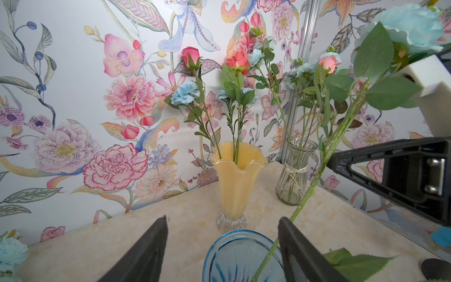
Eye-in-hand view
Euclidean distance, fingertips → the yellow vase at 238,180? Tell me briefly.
The gap between the jaw tips and the yellow vase at 238,180 is about 10.7 in.
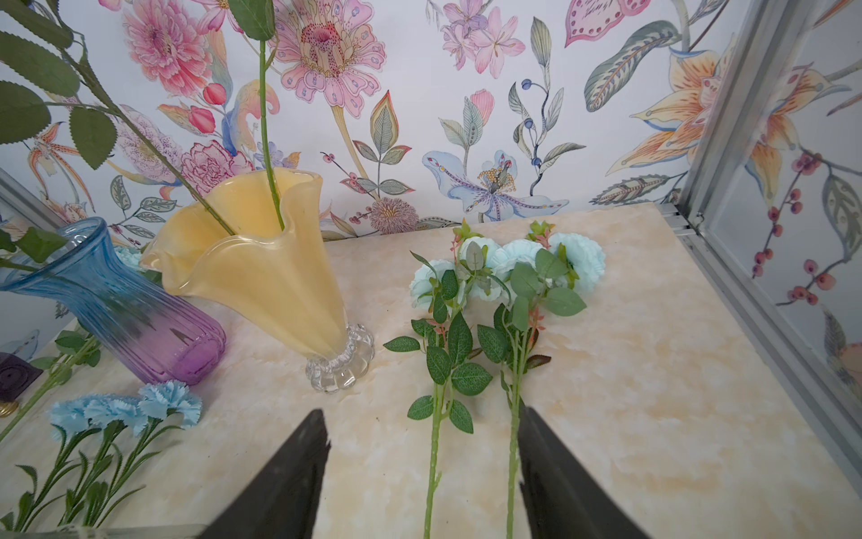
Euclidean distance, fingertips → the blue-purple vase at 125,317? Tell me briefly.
The gap between the jaw tips and the blue-purple vase at 125,317 is about 17.3 in.
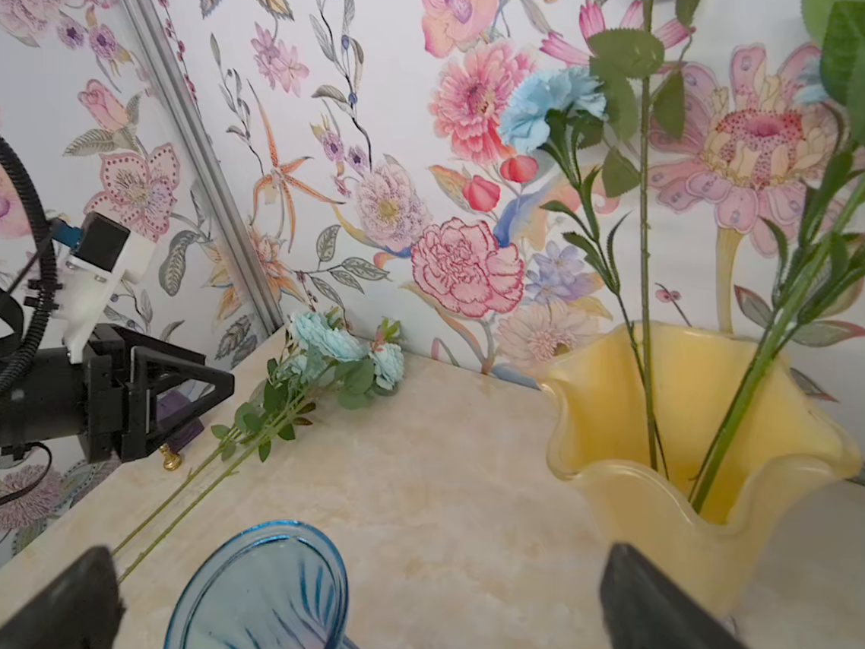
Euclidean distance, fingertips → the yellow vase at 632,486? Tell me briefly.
The gap between the jaw tips and the yellow vase at 632,486 is about 8.8 in.
